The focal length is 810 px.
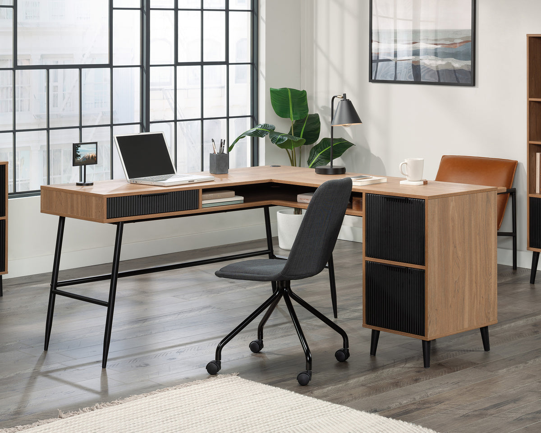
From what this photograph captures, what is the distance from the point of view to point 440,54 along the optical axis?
661cm

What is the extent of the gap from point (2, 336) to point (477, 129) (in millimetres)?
3953

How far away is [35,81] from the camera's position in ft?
20.1

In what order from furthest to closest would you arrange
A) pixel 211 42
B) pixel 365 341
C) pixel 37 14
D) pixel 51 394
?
pixel 211 42 > pixel 37 14 > pixel 365 341 > pixel 51 394

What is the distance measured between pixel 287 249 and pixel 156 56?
2004 mm

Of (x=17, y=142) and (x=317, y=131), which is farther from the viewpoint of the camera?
(x=317, y=131)

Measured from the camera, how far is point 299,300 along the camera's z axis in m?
4.01

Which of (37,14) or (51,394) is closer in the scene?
(51,394)

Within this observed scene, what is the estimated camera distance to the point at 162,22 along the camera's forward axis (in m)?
6.90

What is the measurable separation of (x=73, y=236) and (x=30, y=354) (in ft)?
7.52

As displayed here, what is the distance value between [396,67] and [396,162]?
0.83m

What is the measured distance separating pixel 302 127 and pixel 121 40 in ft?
6.07

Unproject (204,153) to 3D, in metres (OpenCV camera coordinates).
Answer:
(-0.61, -0.57, 7.33)

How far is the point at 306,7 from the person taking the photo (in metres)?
7.70

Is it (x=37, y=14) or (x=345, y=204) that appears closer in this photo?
(x=345, y=204)

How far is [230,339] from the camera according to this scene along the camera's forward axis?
400cm

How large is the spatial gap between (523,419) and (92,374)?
199 centimetres

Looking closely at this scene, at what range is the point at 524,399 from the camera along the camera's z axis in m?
3.52

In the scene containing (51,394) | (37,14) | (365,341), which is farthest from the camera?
(37,14)

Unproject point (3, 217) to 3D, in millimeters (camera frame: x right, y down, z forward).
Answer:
(-1785, 8, 5391)

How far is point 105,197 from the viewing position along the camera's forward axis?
3.88 meters

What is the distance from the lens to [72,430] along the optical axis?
125 inches

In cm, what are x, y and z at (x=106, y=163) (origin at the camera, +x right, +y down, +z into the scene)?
(-136, -43, 664)
